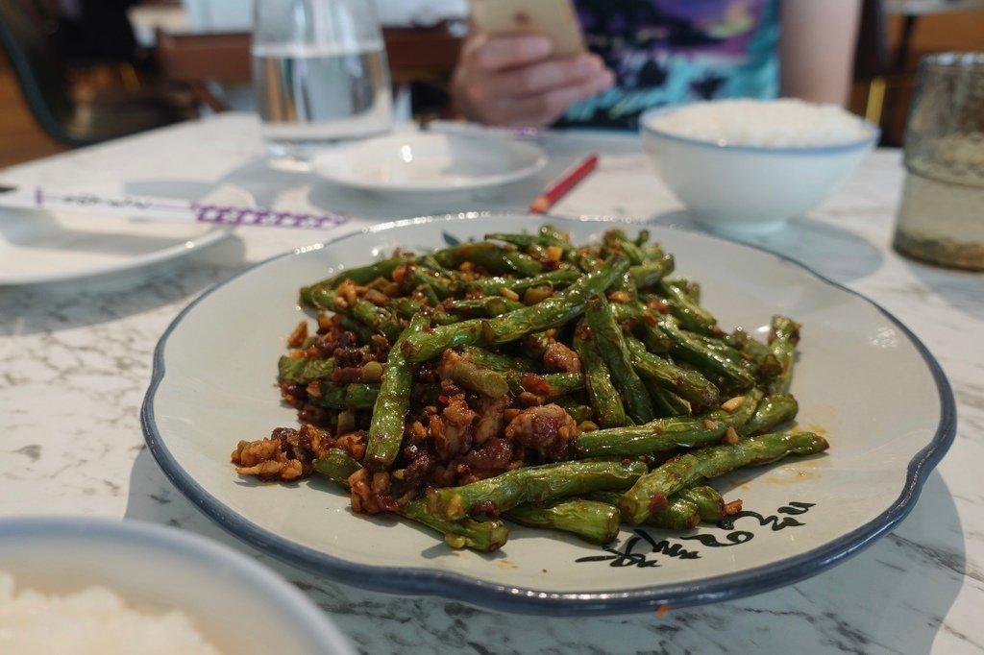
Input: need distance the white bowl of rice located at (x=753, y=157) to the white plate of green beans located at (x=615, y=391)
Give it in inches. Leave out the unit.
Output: 7.9
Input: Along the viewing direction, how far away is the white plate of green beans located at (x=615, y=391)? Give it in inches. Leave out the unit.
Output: 11.7
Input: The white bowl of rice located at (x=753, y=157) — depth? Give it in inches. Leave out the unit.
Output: 17.6
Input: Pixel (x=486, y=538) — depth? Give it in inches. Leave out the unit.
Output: 9.5
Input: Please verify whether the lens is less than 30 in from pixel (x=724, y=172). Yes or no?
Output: yes
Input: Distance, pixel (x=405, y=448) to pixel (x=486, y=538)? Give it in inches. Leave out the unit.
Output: 1.8
